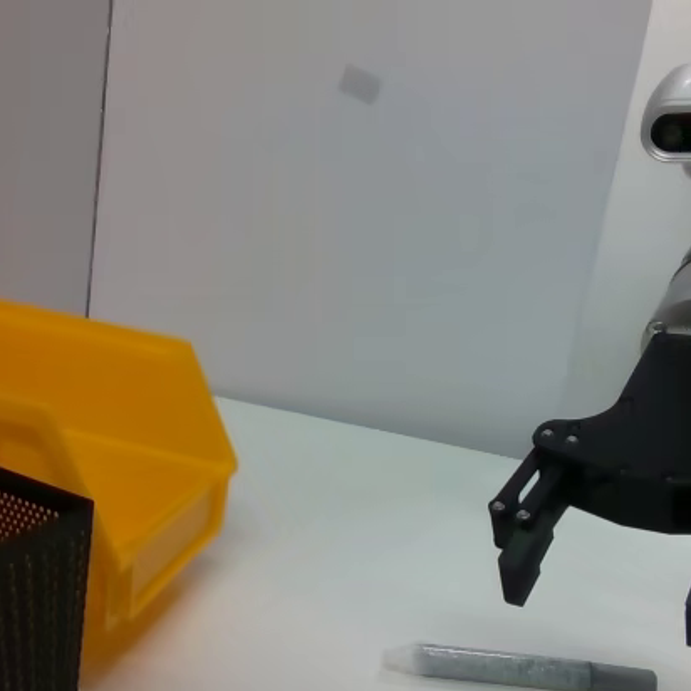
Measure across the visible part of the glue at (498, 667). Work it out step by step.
Physical size: about 12.9 cm
Opposite edges: (384, 656), (656, 684)
Size in pixels = sqrt((656 - 384)^2 + (684 - 656)^2) = 273 px
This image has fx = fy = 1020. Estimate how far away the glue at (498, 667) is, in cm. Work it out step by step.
Depth = focal length * physical size / size in pixels = 1020 * 12.9 / 273 = 48.2 cm
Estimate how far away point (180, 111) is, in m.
0.801
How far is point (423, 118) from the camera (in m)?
0.782
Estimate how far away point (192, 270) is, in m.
0.835
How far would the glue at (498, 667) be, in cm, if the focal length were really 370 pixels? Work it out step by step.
Depth = focal length * physical size / size in pixels = 370 * 12.9 / 273 = 17.5 cm
